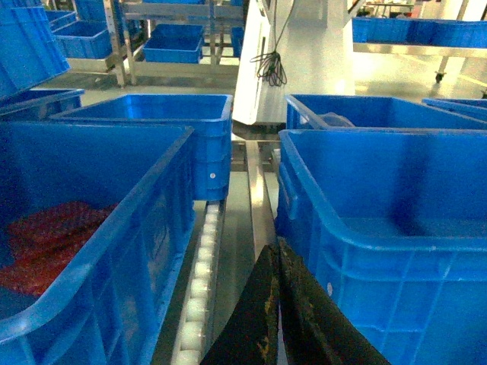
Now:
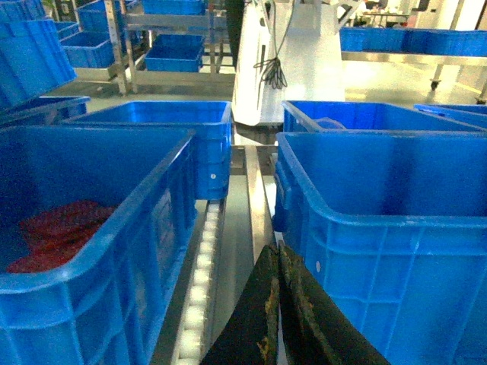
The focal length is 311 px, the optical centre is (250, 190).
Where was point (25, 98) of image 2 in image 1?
[14, 91]
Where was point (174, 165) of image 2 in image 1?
[170, 166]
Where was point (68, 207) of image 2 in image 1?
[58, 209]
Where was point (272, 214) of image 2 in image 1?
[274, 215]
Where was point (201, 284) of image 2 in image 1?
[199, 296]
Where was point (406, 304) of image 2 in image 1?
[430, 333]
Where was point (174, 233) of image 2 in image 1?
[170, 238]
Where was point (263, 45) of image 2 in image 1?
[264, 37]
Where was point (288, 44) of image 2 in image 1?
[289, 36]
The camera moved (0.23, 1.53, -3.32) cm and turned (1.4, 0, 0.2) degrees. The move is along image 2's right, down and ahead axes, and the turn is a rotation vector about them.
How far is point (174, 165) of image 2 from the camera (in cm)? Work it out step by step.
In image 1: (170, 166)
Lens distortion: small
Without the rotation = (170, 166) rotated by (-1.4, 0, -0.2) degrees = (170, 174)
Parallax in y = 174 - 165 = 9 px, too small to triangulate
Estimated depth ~ 39.5 cm
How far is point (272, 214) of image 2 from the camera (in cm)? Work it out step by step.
In image 1: (274, 215)
Lens distortion: small
Without the rotation = (274, 215) rotated by (-1.4, 0, -0.2) degrees = (274, 223)
Parallax in y = 223 - 214 = 9 px, too small to triangulate
Estimated depth ~ 56.5 cm
